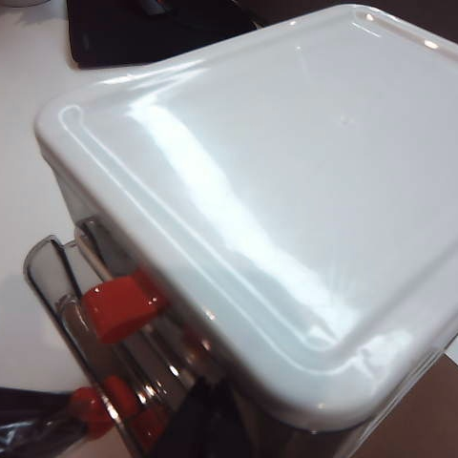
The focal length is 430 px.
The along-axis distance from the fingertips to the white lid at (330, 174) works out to 5.6 centimetres.
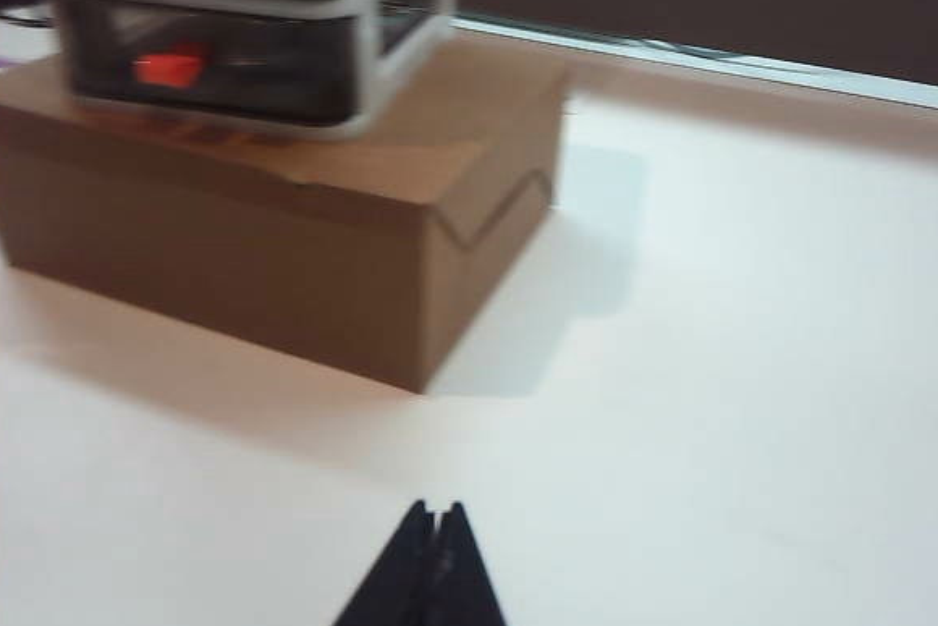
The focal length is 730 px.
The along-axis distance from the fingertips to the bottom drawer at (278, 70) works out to 21.3 centimetres.
